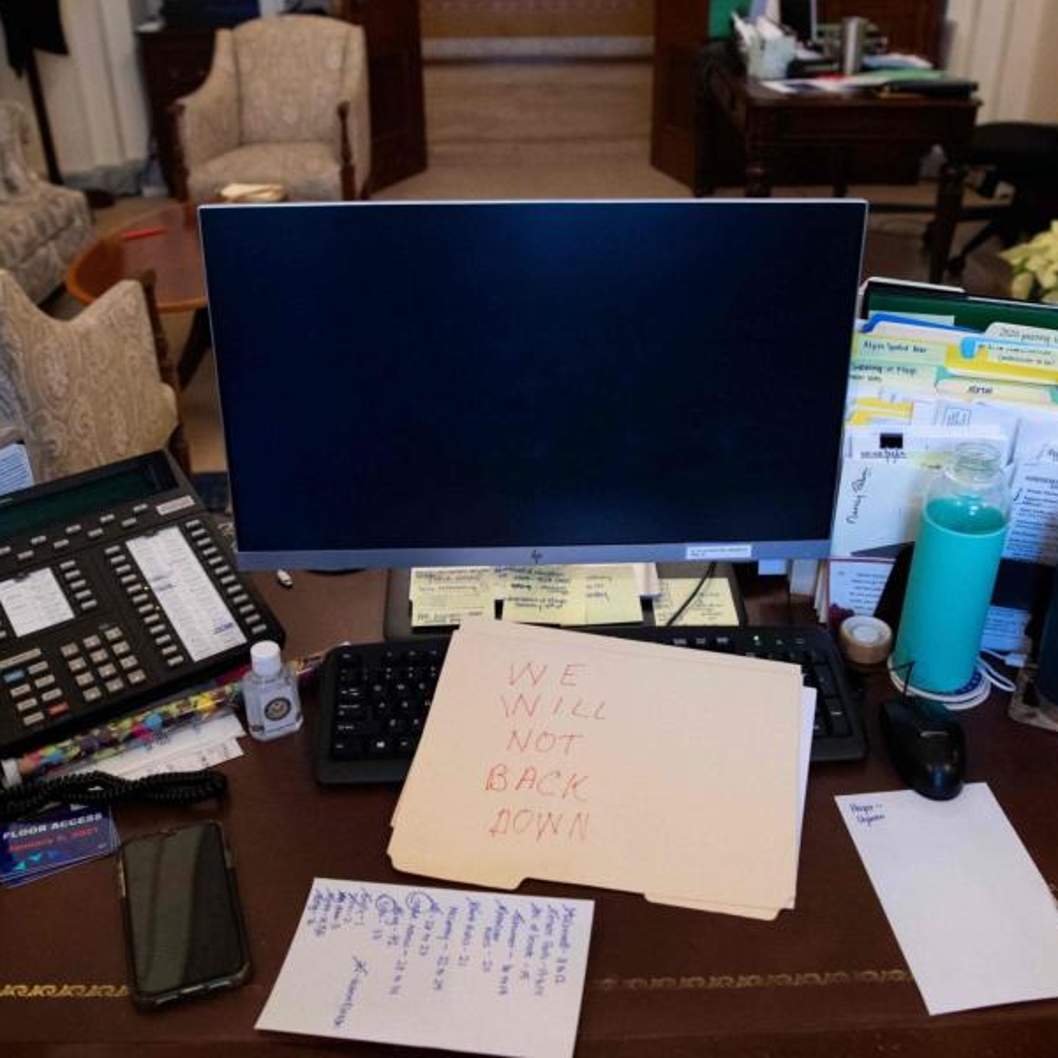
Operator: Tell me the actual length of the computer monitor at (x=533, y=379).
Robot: 48.6 centimeters
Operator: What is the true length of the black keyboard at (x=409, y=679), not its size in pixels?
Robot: 40.5 centimeters
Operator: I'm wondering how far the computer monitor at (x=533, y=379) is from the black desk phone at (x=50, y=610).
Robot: 42.0 centimeters
